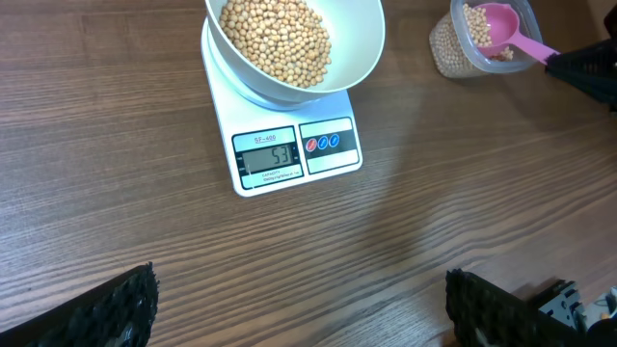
how far left or right do the fingers have to go to be in line with the display seen at x=262, y=159
(1) left 4.7 centimetres (2) right 4.7 centimetres
(1) left 4.7 centimetres

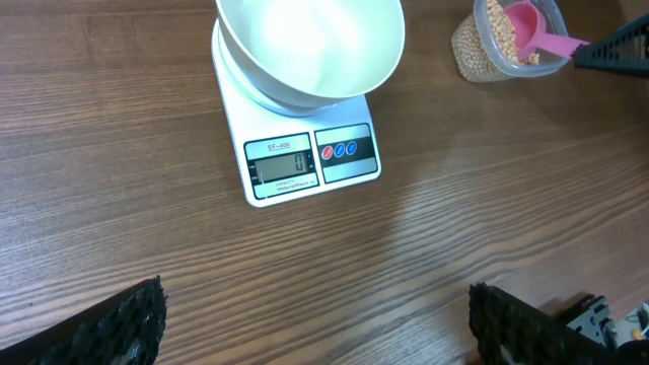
how far left or right do the fingers have to go to be in line with the white scale seen at x=307, y=152
Left 1.7 centimetres

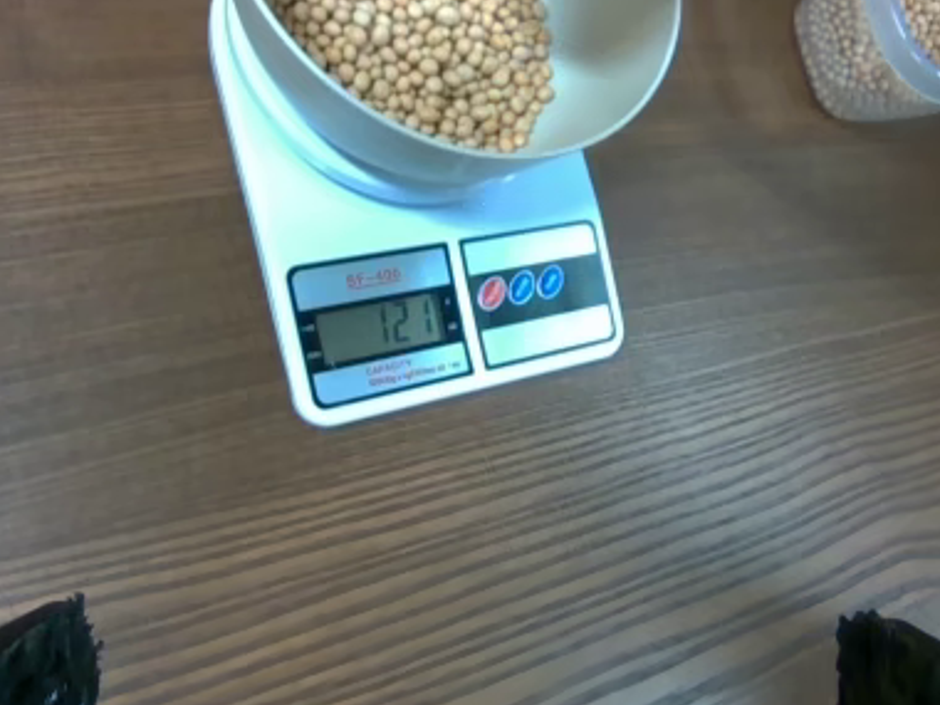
how far left or right do the fingers have to go to be in line with the white scale seen at x=444, y=293
Left 1.8 centimetres

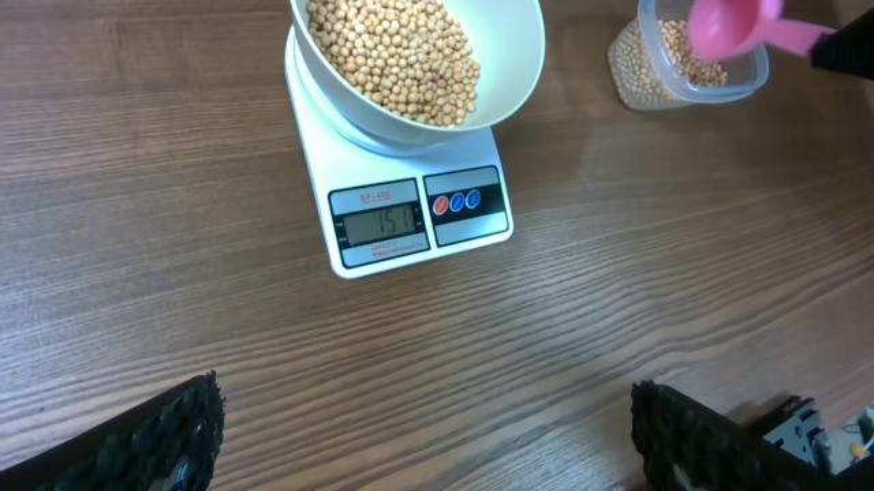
how far left or right do the fingers have to go to be in line with the display seen at x=374, y=225
(1) right 4.5 centimetres (2) left 4.5 centimetres
(2) left 4.5 centimetres

